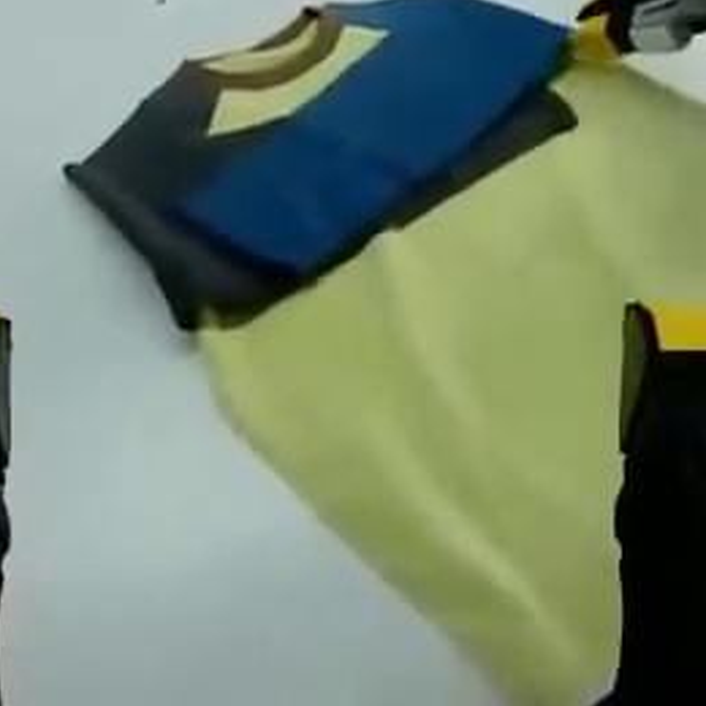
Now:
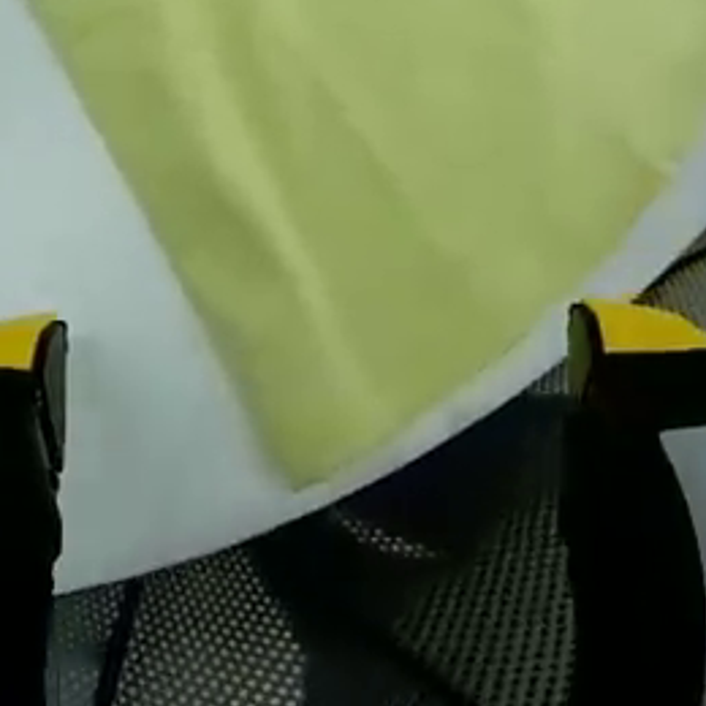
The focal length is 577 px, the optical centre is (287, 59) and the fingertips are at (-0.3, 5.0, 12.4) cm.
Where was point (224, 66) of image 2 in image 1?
[435, 476]
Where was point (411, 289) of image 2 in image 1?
[605, 580]
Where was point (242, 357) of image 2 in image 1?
[497, 666]
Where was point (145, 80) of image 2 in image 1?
[379, 504]
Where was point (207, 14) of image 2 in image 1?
[411, 438]
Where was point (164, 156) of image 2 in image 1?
[409, 553]
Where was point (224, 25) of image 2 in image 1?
[425, 443]
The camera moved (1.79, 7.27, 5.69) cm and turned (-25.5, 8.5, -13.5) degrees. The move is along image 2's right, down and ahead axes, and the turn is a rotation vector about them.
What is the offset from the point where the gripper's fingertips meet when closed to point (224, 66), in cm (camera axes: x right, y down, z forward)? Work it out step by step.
Match in image 1: (435, 476)
Lens distortion: too large to triangulate
Estimated depth ~ 17.7 cm
Right of the camera = (x - centre x) * depth / focal length = (224 - 287) * 17.7 / 577 = -1.9 cm
Down from the camera = (y - centre y) * depth / focal length = (66 - 59) * 17.7 / 577 = 0.2 cm
From the fingertips = (right, down, depth) - fingertips = (-1.9, 0.2, 17.7) - (-0.3, 5.0, 12.4) = (-1.6, -4.8, 5.3) cm
Would the fingertips close on that exact spot? no
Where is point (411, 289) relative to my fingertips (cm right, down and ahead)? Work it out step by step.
Match in image 1: (605, 580)
Lens distortion: too large to triangulate
Estimated depth ~ 15.2 cm
Right of the camera ~ 3.5 cm
Down from the camera ~ 6.5 cm
From the fingertips = (right, down, depth) - fingertips = (3.5, 6.5, 15.2) - (-0.3, 5.0, 12.4) = (3.8, 1.5, 2.8) cm
Would the fingertips close on that exact spot? no
